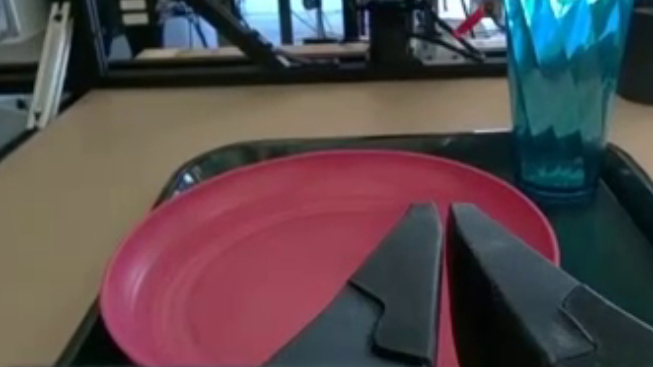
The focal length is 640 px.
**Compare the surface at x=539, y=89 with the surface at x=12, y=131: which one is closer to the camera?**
surface at x=539, y=89

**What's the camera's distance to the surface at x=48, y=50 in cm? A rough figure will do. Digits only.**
76

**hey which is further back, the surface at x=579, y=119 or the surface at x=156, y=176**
surface at x=156, y=176

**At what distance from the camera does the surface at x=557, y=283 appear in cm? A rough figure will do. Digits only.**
7

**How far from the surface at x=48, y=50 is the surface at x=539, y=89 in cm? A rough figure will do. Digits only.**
57

